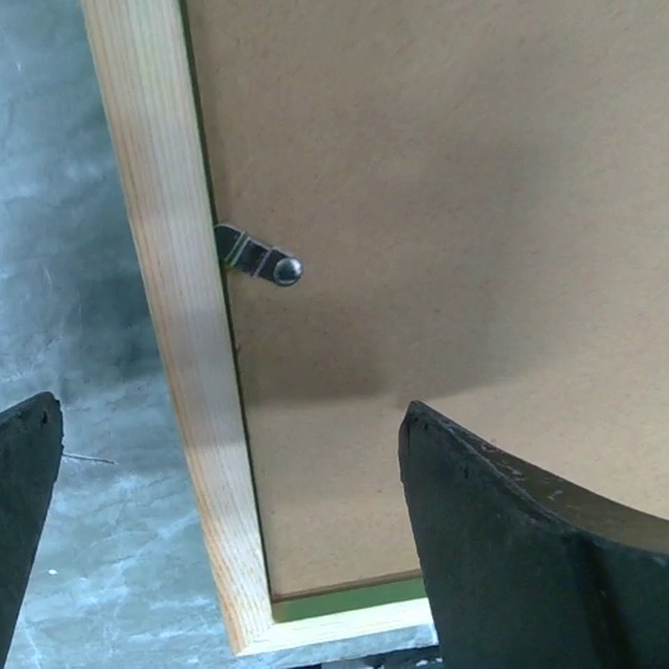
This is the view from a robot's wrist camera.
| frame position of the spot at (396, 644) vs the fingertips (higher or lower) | Lower. |
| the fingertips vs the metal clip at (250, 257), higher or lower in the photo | Lower. |
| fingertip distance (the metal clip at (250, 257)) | 3.8 centimetres. |
